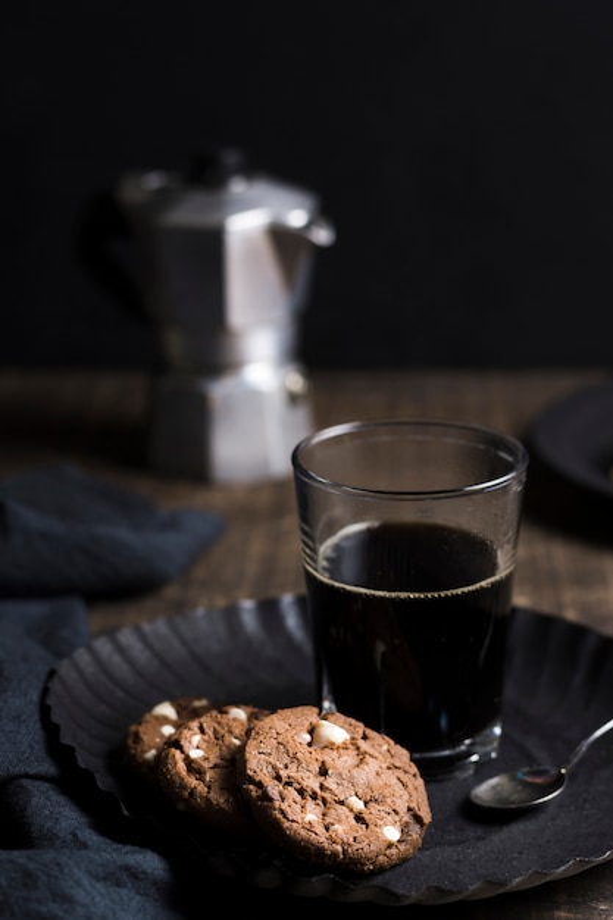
1. Give your best guess for how wide the black coffee at pixel (412, 629) is.
6.4 centimeters
2. I'd like to know the width of the glass of black coffee at pixel (413, 578).
6.5 centimeters
3. Work out how long the glass rim is.
7.6 centimeters
4. will need to grip the chocolate cookie at pixel (332, 789), how wide is it
5.8 centimeters
5. What is the maximum extent of the stovetop moka pot?
15.2 centimeters
6. Determine the length of the glass of black coffee at pixel (413, 578).
11.3 centimeters
